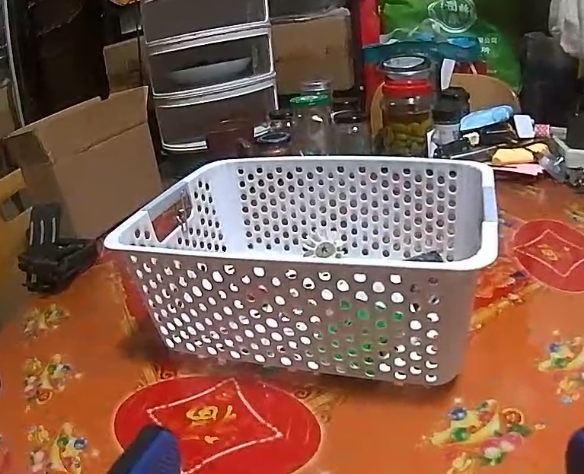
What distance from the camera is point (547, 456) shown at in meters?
0.258

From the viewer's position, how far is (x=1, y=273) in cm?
70.8

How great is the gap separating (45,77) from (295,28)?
0.662 meters

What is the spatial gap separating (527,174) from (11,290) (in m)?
0.823

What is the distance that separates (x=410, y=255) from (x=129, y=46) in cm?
112.4

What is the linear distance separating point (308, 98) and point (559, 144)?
1.530 ft

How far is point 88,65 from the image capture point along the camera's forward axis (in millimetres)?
1270

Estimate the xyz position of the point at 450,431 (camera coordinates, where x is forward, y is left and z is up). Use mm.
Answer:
(298, -110, -138)

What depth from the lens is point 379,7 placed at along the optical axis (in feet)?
4.027

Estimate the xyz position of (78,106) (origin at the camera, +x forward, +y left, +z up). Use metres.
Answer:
(0.716, 0.367, 0.225)

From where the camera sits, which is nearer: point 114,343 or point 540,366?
point 540,366

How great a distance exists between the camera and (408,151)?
0.774 metres

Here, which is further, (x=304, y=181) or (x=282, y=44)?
(x=282, y=44)

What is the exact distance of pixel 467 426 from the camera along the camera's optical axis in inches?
11.78

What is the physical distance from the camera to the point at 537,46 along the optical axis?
3.605 ft

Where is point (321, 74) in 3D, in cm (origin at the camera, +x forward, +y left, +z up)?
(117.0, -6.5, 42.3)

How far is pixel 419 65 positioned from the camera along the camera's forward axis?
763 millimetres

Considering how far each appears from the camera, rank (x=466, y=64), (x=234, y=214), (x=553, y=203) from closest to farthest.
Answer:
(x=234, y=214) < (x=553, y=203) < (x=466, y=64)

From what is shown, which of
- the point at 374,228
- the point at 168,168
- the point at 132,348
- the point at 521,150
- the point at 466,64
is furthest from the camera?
the point at 466,64

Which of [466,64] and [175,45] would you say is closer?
[175,45]

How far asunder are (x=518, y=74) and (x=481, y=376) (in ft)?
3.549

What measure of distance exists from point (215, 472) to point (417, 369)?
0.167 m

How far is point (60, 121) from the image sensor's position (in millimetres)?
601
